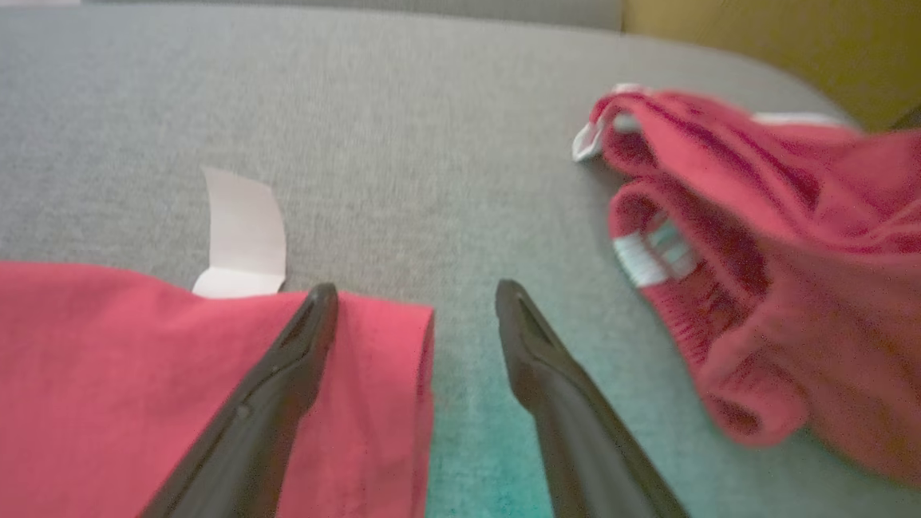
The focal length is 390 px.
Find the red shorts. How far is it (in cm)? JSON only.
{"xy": [777, 262], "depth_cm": 8.7}
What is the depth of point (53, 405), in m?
0.100
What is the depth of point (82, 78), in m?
0.176
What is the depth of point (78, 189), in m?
0.140
